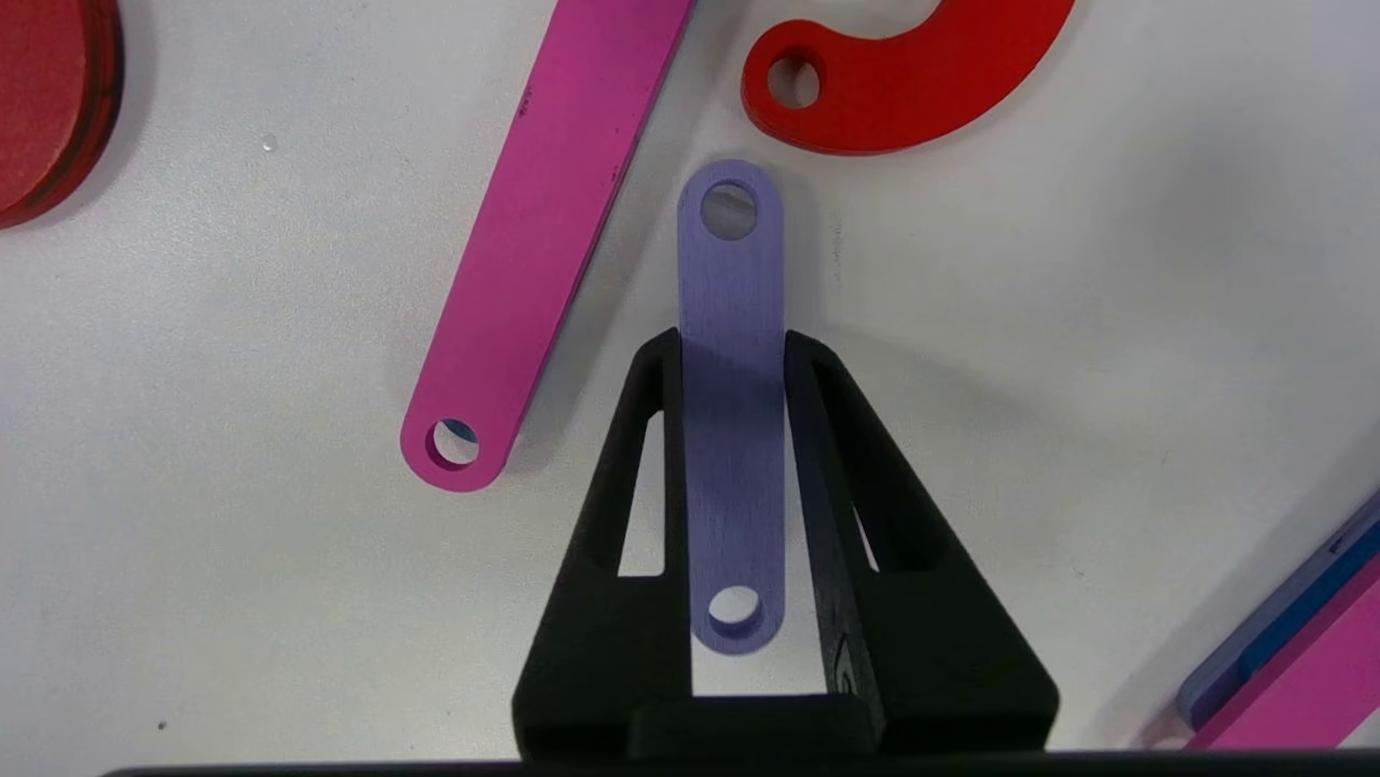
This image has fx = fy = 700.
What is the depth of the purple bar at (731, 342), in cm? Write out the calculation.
True size ≈ 8.9 cm
Edge pixels: (731, 160), (731, 655)
Size in pixels = 655 - 160 = 495 px
Depth = focal length * true size / size in pixels = 700 * 8.9 / 495 = 12.6 cm
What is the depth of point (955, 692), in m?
0.07
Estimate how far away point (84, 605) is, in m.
0.15
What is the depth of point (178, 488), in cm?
14.0
